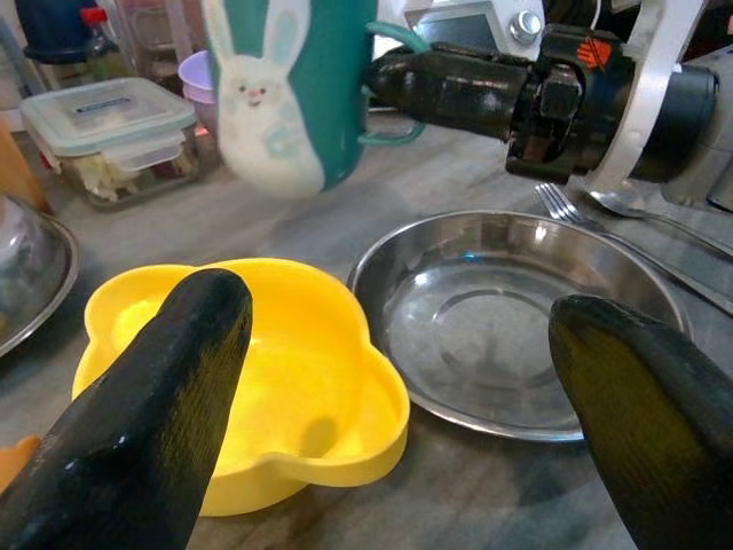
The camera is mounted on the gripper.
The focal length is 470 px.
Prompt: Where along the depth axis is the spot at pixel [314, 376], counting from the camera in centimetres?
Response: 20.9 centimetres

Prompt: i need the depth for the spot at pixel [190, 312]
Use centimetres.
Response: 7.5 centimetres

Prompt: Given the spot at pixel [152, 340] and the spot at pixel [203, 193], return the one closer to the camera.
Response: the spot at pixel [152, 340]

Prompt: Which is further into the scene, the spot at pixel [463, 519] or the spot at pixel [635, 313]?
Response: the spot at pixel [463, 519]

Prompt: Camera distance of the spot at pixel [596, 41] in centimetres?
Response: 17.1 centimetres

